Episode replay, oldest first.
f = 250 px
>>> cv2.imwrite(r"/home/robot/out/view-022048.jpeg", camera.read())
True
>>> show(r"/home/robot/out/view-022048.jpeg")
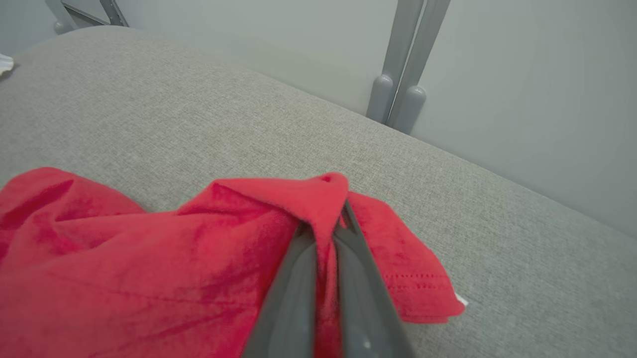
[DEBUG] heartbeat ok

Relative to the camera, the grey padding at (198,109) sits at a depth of 22.2 centimetres.
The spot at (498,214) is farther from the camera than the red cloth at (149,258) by 8.7 centimetres.
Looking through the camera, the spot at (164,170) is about 17.9 centimetres away.
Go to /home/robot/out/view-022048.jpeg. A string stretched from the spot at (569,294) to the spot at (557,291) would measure 0.8 centimetres.
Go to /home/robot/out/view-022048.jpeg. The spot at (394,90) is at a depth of 49.2 centimetres.
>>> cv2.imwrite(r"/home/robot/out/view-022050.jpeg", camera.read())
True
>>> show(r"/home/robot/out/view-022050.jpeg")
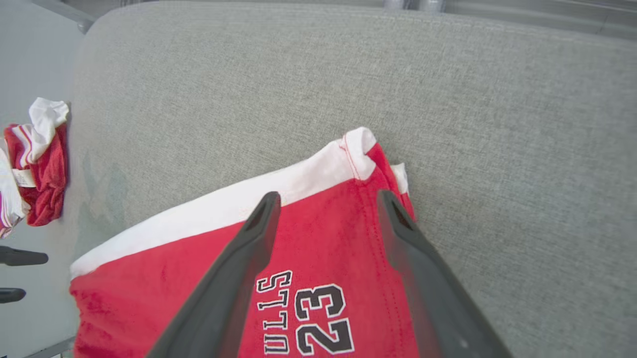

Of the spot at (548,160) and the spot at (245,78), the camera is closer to the spot at (548,160).
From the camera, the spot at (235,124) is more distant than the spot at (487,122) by 7.0 centimetres.
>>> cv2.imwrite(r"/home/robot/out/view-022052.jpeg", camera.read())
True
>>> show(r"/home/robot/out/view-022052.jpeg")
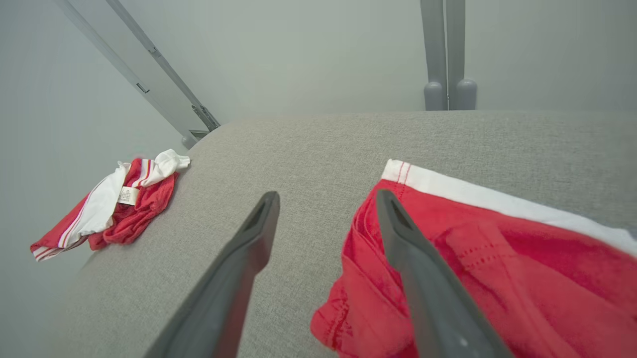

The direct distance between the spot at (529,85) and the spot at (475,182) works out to 41.2 centimetres.
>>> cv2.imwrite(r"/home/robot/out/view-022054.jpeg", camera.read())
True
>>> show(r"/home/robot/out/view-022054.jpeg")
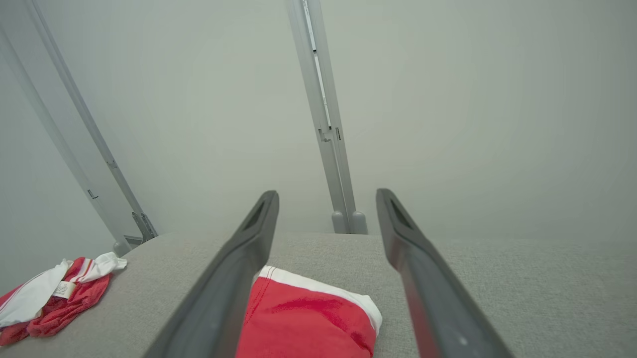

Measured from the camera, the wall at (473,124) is 53.8 centimetres away.
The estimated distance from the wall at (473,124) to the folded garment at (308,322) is 53.1 centimetres.
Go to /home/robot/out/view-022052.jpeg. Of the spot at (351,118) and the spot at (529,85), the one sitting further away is the spot at (529,85).
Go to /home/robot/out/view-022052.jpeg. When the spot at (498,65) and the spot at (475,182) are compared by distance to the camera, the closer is the spot at (475,182).
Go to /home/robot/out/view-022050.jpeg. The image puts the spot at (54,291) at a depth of 38.1 centimetres.
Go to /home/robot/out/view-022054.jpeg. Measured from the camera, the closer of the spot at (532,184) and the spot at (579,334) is the spot at (579,334).
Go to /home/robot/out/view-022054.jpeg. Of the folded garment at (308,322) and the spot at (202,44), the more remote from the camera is the spot at (202,44).
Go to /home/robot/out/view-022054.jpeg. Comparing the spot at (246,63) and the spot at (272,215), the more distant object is the spot at (246,63).
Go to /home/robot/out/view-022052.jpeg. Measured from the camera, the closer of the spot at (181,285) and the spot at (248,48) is the spot at (181,285).
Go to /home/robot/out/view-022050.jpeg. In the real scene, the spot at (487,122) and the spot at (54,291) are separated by 62.3 centimetres, point to point.
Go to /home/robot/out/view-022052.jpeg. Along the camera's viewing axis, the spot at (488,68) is 47.5 centimetres out.
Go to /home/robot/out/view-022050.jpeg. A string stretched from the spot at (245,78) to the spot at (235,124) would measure 4.0 centimetres.
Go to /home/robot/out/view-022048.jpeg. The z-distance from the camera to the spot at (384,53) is 44.5 centimetres.
